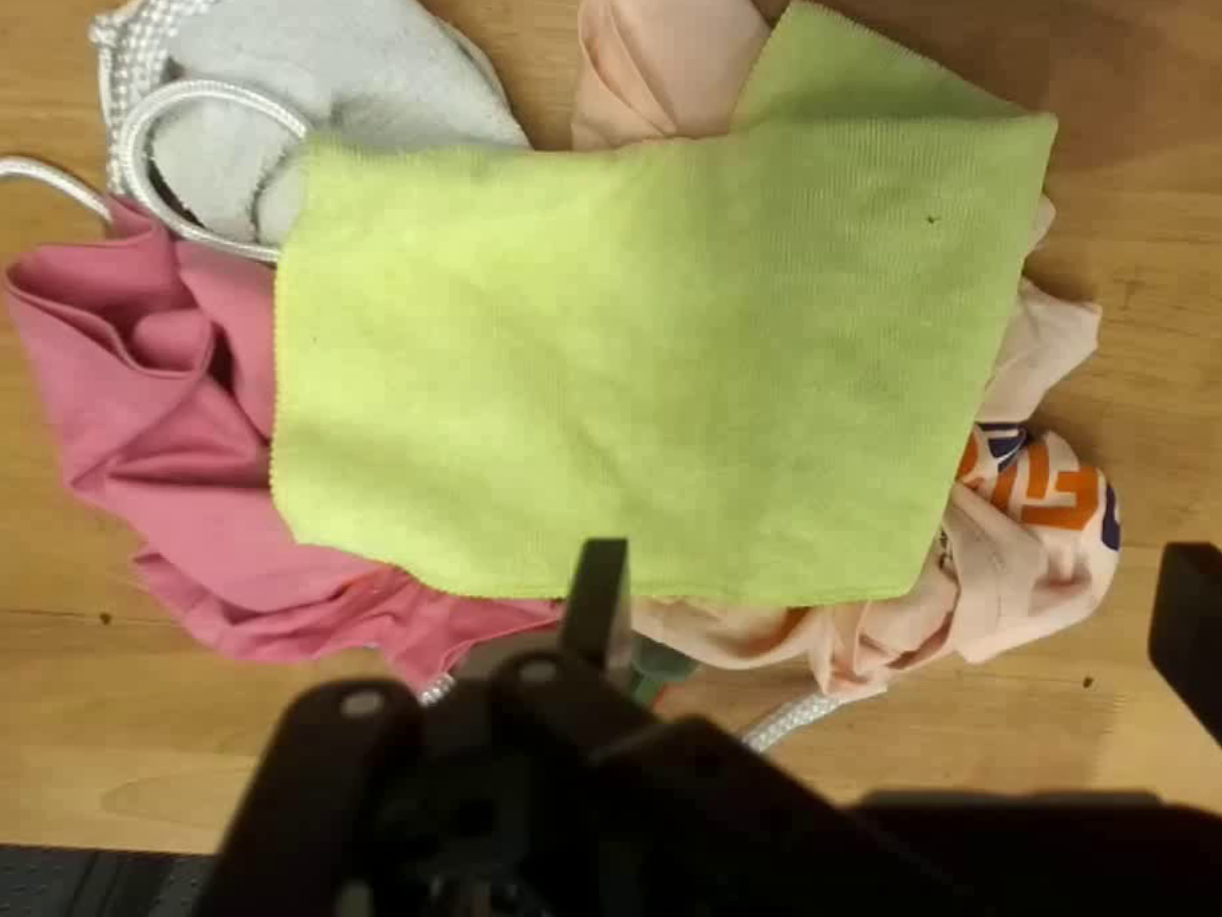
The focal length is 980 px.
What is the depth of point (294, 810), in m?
0.091
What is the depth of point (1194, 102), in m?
0.349
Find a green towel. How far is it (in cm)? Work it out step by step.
Pixel: (643, 342)
Endpoints: (278, 289), (1010, 309)
Size in the image = sqrt((1010 - 278)**2 + (309 - 289)**2) = 732 px
Physical size ~ 23.3 cm
Depth = focal length * physical size / size in the image = 980 * 23.3 / 732 = 31.2 cm
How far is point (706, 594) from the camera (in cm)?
33.1
